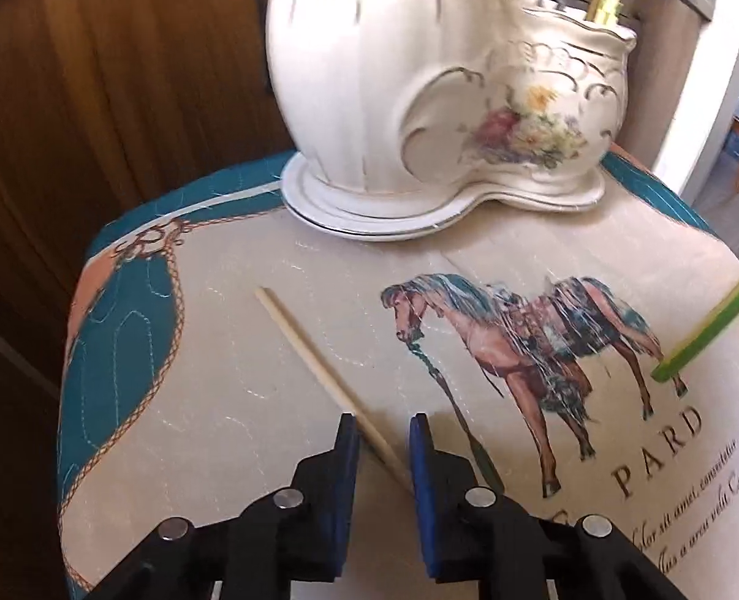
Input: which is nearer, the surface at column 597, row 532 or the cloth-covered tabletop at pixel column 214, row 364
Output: The surface at column 597, row 532
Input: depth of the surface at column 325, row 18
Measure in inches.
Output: About 3.7 inches
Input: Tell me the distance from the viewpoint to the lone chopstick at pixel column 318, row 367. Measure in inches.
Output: About 5.5 inches
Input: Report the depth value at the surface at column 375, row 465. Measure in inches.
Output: About 4.6 inches
